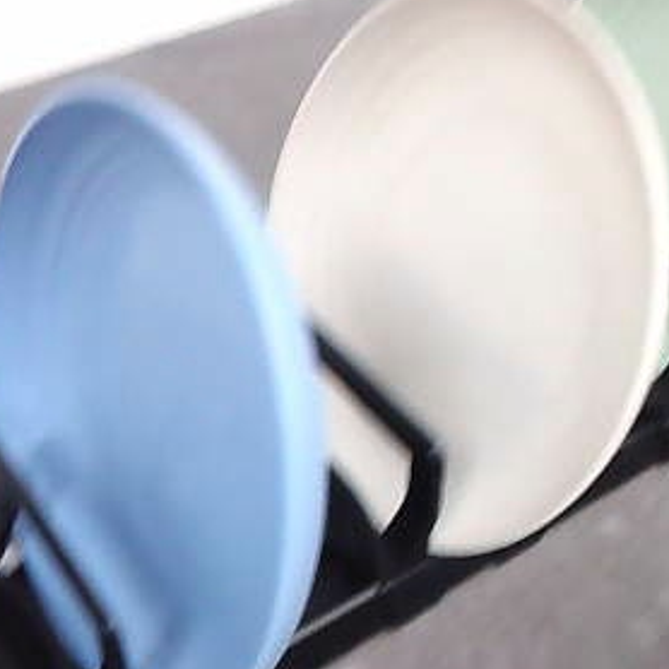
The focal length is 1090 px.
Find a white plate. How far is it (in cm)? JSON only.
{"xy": [472, 208], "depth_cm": 42.5}
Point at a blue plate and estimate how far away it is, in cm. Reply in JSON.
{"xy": [152, 391], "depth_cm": 38.4}
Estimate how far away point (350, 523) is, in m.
0.427
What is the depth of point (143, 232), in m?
0.360
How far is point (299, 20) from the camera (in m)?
0.770
